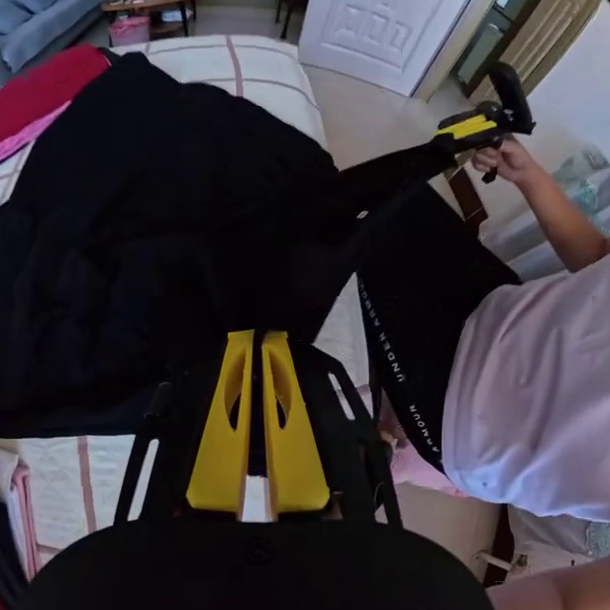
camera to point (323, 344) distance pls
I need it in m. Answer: 0.323 metres or so.
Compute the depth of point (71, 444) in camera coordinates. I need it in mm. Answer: 196 millimetres or so.
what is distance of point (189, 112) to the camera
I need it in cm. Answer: Around 35.3 centimetres.
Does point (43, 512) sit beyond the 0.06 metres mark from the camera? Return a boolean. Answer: True
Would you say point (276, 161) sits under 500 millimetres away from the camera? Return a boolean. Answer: True
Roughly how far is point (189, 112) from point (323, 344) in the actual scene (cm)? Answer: Looks like 39.7 centimetres.
